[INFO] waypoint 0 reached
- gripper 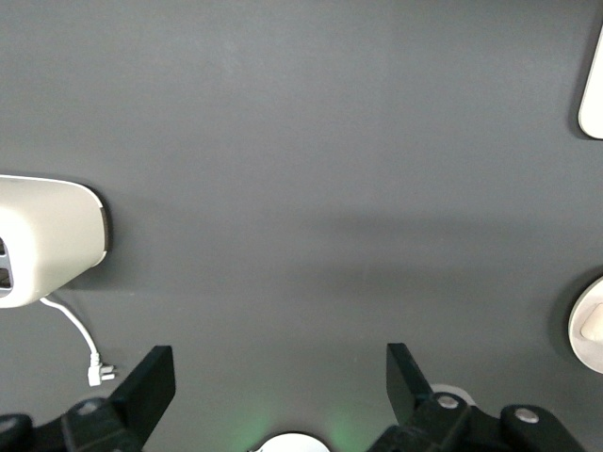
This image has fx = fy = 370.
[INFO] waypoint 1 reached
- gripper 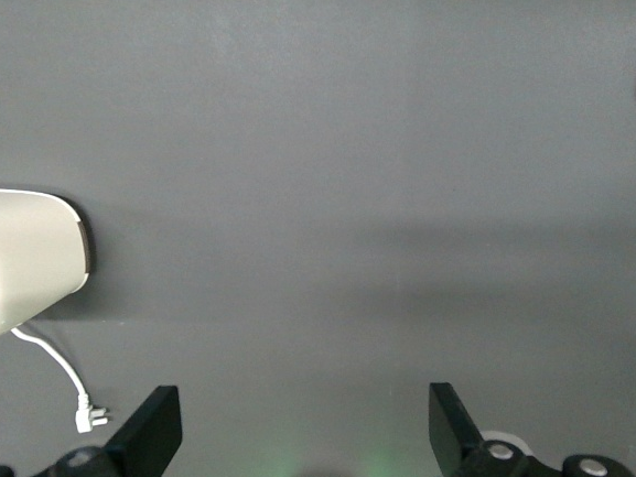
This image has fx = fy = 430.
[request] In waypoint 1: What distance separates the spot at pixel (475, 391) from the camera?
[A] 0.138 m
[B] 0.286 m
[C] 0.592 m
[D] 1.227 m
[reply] C
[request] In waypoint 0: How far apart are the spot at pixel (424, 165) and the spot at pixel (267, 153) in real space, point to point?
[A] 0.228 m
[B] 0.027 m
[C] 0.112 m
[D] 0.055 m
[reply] A
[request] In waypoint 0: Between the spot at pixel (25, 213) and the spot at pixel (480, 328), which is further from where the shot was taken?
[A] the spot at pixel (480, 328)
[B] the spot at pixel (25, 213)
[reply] A
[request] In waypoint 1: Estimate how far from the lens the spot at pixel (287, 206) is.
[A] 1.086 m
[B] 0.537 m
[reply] B
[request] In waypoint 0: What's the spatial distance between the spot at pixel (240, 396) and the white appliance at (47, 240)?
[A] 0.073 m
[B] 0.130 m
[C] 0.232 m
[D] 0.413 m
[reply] D
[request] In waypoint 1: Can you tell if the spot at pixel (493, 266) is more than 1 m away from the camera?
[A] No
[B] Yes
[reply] A
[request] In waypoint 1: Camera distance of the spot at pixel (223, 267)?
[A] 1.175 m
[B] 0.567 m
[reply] B
